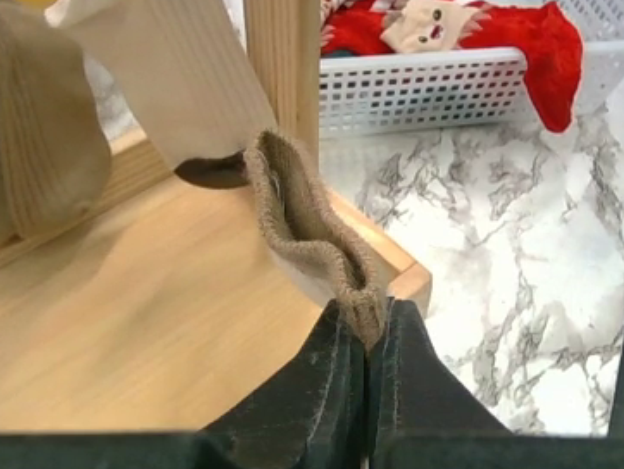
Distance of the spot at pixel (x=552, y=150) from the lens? ~56.6 cm.
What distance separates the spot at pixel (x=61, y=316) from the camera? ~46.2 cm.
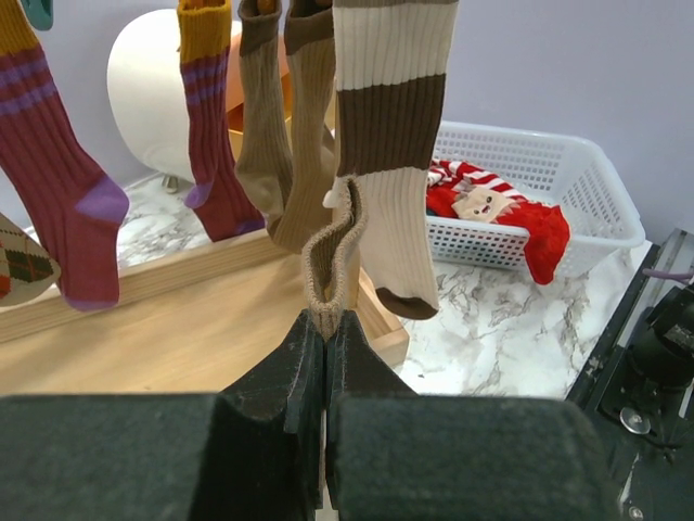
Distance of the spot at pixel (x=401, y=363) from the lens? ~49.8 cm.
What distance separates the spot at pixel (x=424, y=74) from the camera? ~18.0 cm.
